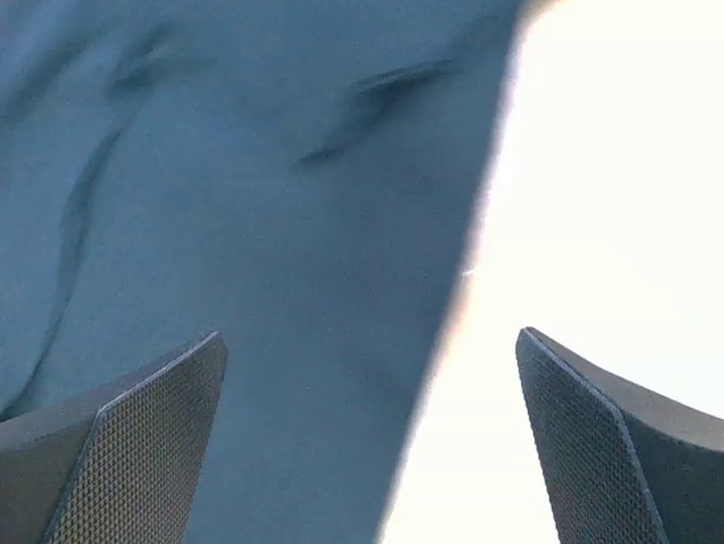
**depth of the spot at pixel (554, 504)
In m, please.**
0.116 meters

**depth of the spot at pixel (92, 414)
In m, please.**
0.090 meters

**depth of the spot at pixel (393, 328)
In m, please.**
0.234 meters

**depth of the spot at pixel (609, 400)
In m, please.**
0.090 meters

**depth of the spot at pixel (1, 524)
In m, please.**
0.067 meters

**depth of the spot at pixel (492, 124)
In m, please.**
0.224 meters

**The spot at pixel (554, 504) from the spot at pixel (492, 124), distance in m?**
0.159 meters

